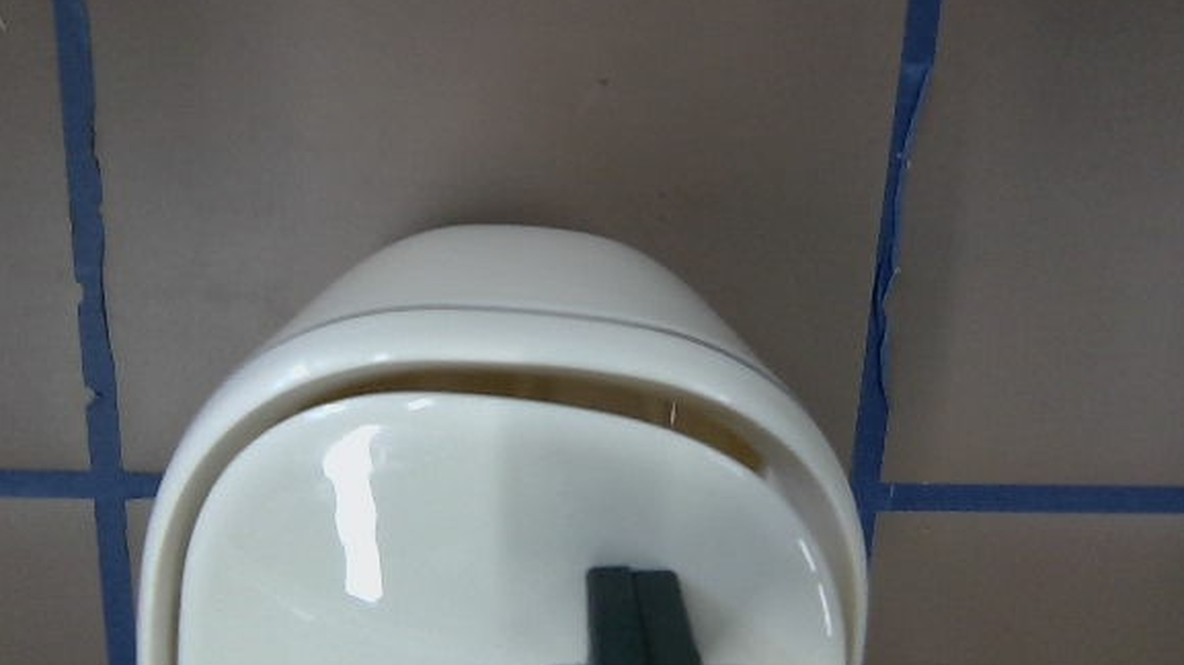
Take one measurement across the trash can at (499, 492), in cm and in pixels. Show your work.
Real size ~ 12.1 cm
Opposite edges: (150, 516), (842, 469)
Size in the image = sqrt((842 - 150)**2 + (516 - 469)**2) = 694 px
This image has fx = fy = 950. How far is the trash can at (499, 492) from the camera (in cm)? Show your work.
Distance = focal length * real size / size in the image = 950 * 12.1 / 694 = 16.6 cm
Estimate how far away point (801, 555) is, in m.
0.16
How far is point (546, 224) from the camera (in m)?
0.29
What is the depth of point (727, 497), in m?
0.16
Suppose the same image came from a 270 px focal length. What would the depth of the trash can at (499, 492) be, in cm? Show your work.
Distance = focal length * real size / size in the image = 270 * 12.1 / 694 = 4.7 cm
